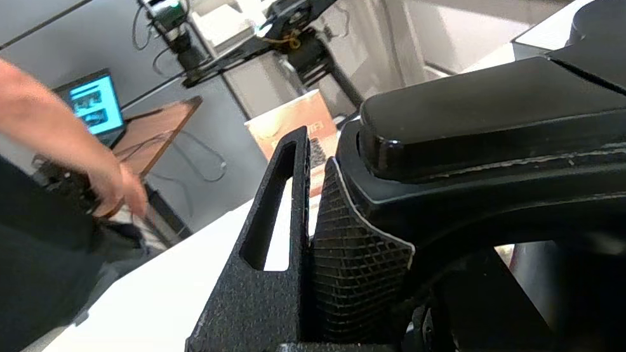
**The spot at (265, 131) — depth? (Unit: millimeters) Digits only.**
524

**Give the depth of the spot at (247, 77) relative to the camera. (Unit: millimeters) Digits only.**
1799

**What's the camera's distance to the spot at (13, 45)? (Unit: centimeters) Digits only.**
136.9

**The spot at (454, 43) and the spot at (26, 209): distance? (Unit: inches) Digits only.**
48.6

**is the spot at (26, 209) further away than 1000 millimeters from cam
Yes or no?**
no

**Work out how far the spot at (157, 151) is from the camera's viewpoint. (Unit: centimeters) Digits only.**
114.4

